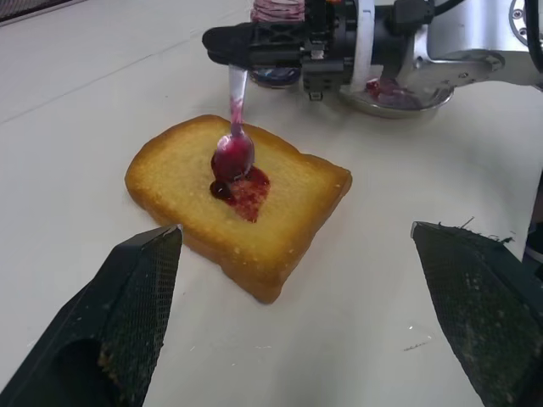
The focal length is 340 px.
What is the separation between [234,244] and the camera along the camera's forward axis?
19.3cm

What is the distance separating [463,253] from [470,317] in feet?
0.05

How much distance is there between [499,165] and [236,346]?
279mm

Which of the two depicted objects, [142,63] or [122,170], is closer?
[122,170]

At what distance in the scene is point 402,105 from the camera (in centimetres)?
33.4

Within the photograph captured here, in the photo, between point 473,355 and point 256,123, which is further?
point 256,123

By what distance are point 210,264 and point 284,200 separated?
6.2cm

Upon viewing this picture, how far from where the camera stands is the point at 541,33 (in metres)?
0.19

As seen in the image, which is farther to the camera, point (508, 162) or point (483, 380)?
point (508, 162)

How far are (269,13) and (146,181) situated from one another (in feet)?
0.60

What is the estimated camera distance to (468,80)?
23.1cm

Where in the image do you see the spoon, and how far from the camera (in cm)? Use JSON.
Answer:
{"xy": [234, 153], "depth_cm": 21.2}

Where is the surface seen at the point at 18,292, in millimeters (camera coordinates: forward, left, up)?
(189, 144, -49)

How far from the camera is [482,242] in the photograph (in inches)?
2.98

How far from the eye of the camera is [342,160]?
0.28 m

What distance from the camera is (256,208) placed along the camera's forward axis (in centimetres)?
21.0

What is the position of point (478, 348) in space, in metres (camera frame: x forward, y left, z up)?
(0.071, -0.045, -0.030)

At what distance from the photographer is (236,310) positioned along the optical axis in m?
0.19
